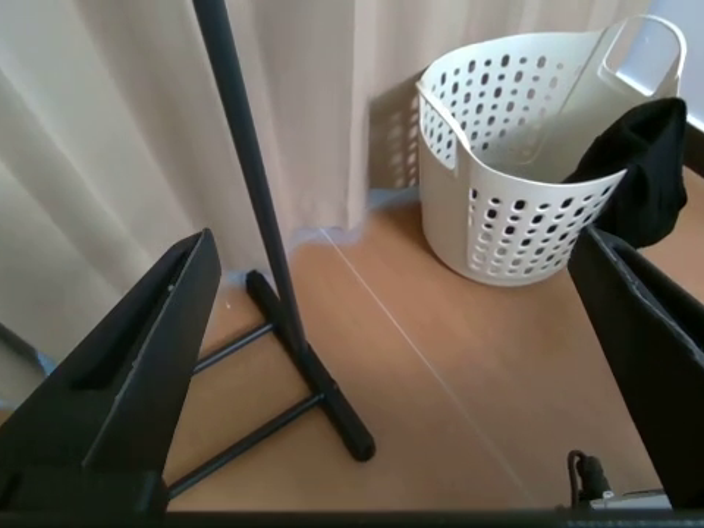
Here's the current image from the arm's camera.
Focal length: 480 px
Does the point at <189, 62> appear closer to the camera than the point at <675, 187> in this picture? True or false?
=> true
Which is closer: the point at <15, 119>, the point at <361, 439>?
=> the point at <15, 119>
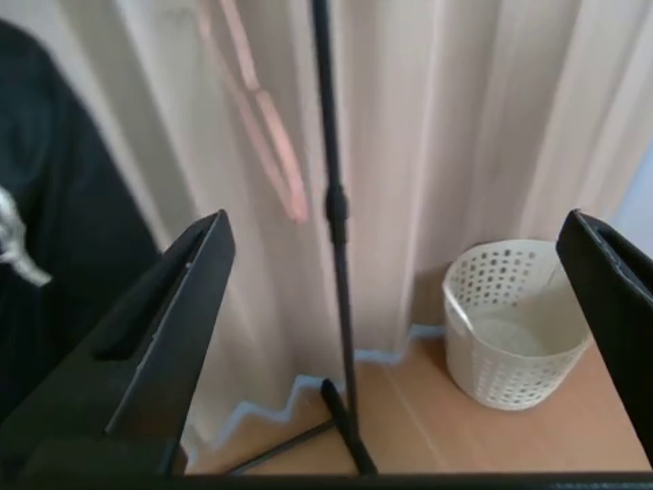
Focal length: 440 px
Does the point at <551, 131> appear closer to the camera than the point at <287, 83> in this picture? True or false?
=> false
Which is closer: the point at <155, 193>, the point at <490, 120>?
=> the point at <155, 193>
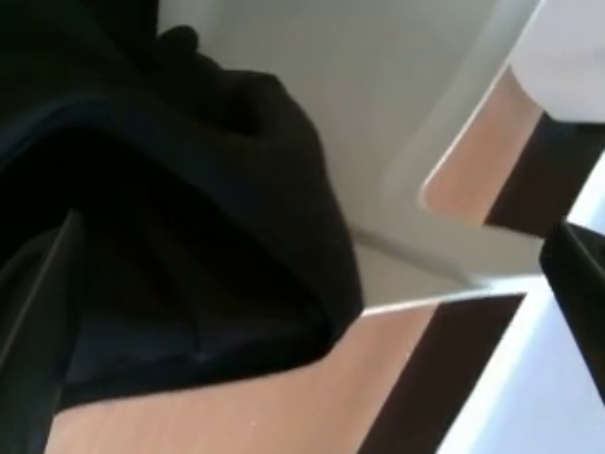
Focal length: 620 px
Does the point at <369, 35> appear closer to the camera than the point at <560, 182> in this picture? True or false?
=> true
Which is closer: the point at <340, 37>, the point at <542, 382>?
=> the point at <340, 37>
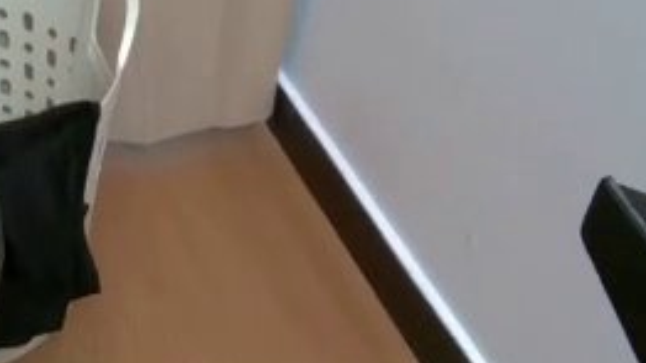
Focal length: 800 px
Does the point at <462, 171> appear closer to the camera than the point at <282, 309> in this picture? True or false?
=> true
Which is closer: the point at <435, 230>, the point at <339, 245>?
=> the point at <435, 230>
